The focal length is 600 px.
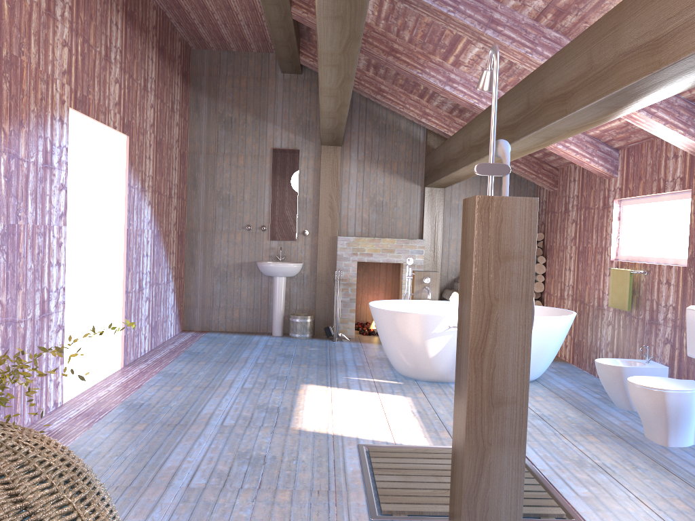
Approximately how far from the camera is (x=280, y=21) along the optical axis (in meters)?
5.89

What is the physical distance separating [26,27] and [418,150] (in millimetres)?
5101

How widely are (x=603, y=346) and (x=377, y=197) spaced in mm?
3350

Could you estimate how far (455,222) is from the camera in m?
7.94

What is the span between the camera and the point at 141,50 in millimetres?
5812

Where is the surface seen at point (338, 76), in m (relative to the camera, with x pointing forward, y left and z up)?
(4.42, 0.07, 1.35)

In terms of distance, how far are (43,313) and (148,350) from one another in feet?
7.99

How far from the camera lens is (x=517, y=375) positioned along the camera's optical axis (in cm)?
248

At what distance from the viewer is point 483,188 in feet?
26.0

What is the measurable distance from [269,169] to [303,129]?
0.68m

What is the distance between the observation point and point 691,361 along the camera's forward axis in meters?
4.42

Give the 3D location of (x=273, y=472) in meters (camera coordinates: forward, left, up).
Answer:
(3.26, 0.40, -1.15)

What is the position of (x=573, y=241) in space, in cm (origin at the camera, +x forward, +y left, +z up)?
(668, -251, 21)

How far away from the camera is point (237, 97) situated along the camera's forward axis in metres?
7.77

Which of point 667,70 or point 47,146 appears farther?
point 47,146

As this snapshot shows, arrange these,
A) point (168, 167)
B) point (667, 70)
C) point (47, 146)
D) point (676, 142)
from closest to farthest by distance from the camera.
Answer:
point (667, 70), point (47, 146), point (676, 142), point (168, 167)

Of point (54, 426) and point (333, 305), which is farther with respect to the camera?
point (333, 305)

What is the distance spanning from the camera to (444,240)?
7949 mm

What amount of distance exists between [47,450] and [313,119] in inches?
263

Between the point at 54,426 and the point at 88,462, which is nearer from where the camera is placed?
the point at 88,462

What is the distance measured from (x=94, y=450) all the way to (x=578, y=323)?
497 centimetres

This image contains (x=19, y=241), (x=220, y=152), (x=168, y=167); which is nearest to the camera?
(x=19, y=241)

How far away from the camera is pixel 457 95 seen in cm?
564
